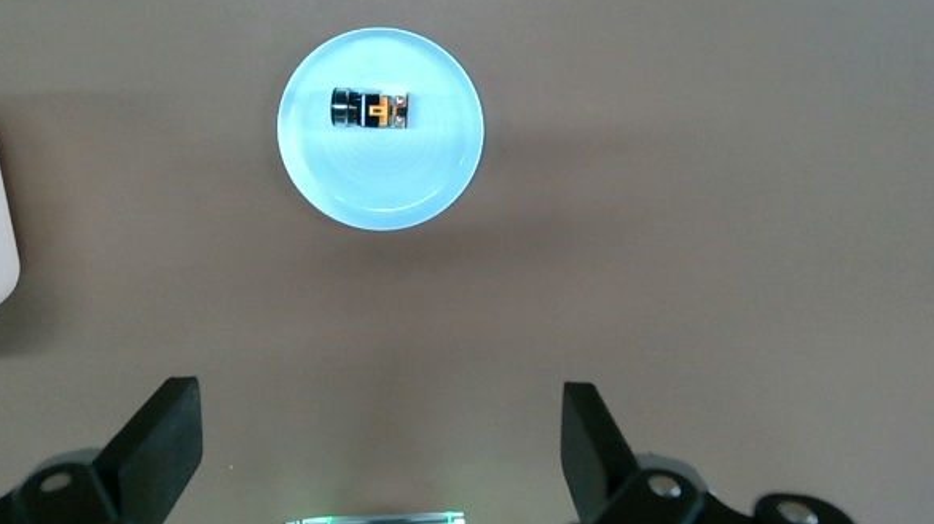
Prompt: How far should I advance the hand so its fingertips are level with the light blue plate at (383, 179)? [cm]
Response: around 42.2 cm

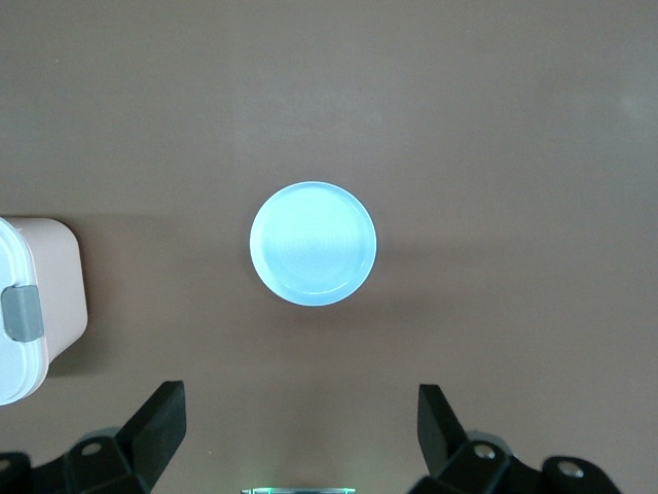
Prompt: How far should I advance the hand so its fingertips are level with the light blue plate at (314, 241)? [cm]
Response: around 43.8 cm

